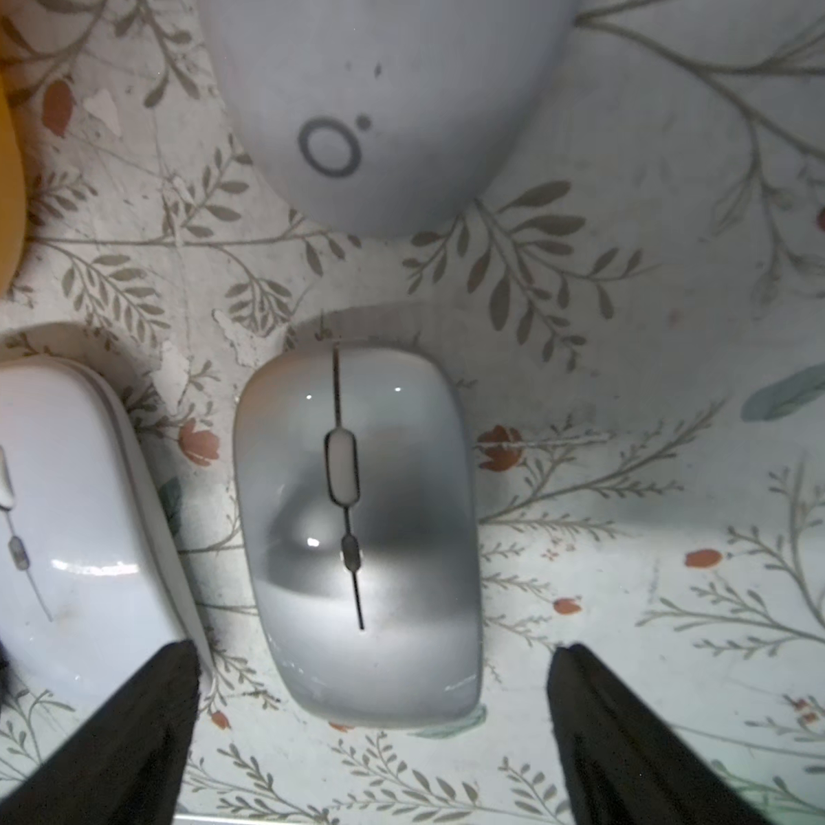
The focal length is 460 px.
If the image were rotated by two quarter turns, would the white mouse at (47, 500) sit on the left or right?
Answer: right
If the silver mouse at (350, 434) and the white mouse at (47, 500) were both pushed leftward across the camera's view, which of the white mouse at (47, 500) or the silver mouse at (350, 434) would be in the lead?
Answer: the white mouse
